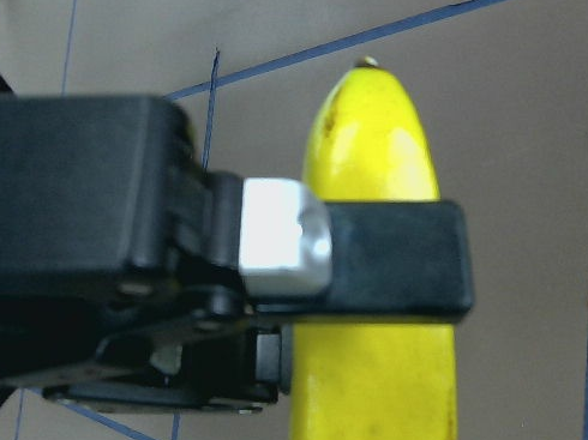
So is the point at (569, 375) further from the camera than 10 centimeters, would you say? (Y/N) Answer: Y
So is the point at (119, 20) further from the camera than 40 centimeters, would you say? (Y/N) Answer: Y
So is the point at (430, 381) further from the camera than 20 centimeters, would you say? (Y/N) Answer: N
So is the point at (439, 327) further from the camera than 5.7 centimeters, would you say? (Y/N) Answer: Y
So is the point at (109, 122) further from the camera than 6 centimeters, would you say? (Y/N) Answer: Y
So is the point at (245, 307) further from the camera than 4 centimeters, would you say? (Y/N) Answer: Y
